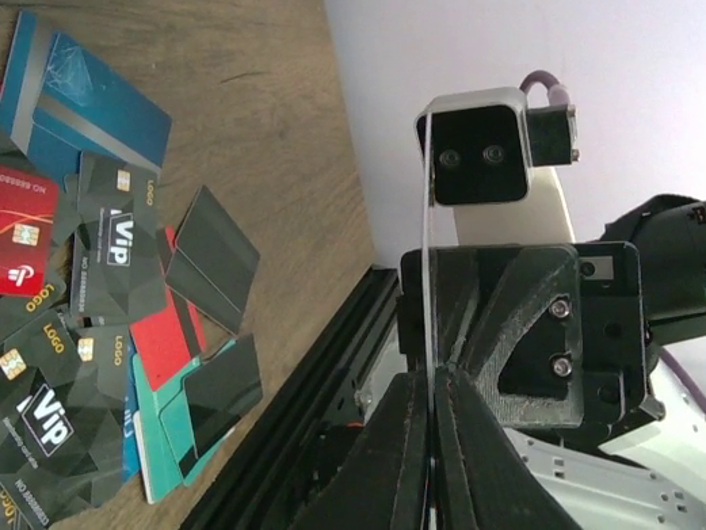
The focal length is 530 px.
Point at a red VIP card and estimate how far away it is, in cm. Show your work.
Position in the image: (23, 198)
Endpoints: (23, 172), (23, 294)
Size in pixels = 294 − 172 = 122 px
True size ≈ 5.5 cm
Distance from the camera = focal length × true size ÷ size in pixels = 530 × 5.5 ÷ 122 = 23.9 cm
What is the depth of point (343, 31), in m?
0.655
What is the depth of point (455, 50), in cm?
63.7
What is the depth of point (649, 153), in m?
0.631
